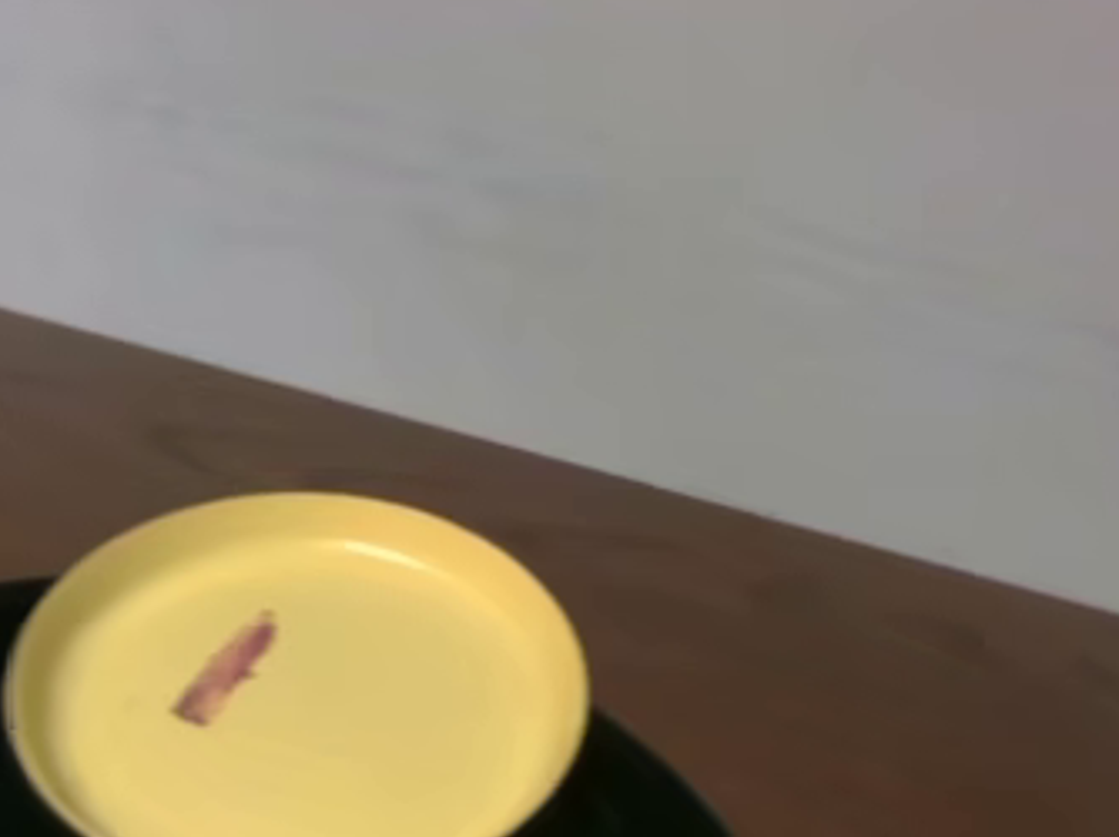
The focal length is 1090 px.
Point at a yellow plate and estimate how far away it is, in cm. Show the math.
Location: (313, 781)
Endpoints: (17, 751), (576, 639)
Size in pixels = sqrt((576 - 17)**2 + (751 - 639)**2) = 570 px
True size ~ 17.8 cm
Depth = focal length * true size / size in pixels = 1090 * 17.8 / 570 = 34.0 cm
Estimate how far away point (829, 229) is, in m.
0.521
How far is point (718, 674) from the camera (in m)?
0.437
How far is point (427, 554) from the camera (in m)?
0.415
